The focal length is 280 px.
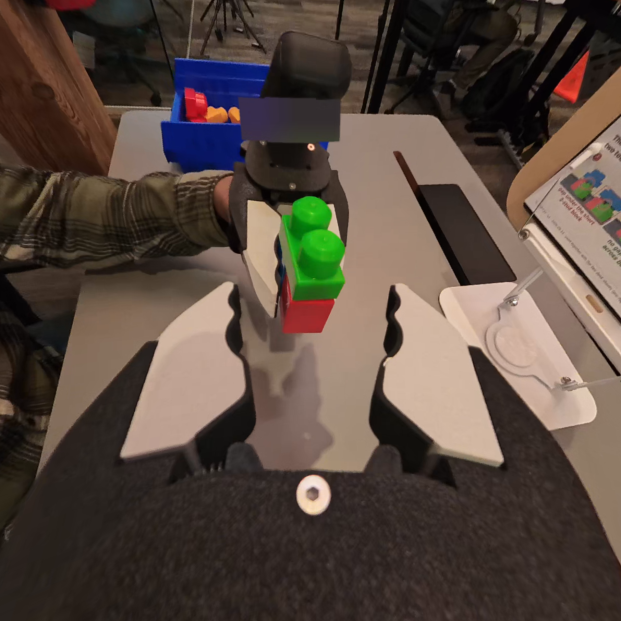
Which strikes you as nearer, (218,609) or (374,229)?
(218,609)

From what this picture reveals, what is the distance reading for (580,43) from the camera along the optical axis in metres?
1.555

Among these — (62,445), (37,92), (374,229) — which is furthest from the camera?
(37,92)

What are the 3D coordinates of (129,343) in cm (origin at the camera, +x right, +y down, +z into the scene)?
(-23.7, 4.2, 36.7)

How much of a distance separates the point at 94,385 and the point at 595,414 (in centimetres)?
65.4

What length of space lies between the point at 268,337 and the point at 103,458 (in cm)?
33.0

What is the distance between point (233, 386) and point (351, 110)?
2.625 m

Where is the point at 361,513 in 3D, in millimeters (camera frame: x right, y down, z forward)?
(9, 34, 48)

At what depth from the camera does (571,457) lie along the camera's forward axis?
35.1cm

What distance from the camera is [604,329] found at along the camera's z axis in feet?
0.828

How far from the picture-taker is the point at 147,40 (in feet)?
6.780

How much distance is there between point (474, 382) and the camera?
0.076 m

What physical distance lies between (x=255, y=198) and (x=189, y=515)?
8.28 inches

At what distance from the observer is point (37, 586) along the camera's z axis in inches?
1.72

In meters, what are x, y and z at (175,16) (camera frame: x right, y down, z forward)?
(-1.286, -2.808, 2.579)

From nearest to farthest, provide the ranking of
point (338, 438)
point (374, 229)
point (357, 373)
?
point (338, 438) < point (357, 373) < point (374, 229)

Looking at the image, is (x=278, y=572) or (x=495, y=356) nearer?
(x=278, y=572)

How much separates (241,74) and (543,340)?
73.6cm

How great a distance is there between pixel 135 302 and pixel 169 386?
0.383 m

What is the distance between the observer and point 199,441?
0.206 feet

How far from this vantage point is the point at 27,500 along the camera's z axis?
53 millimetres

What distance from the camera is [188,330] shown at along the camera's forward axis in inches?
3.71
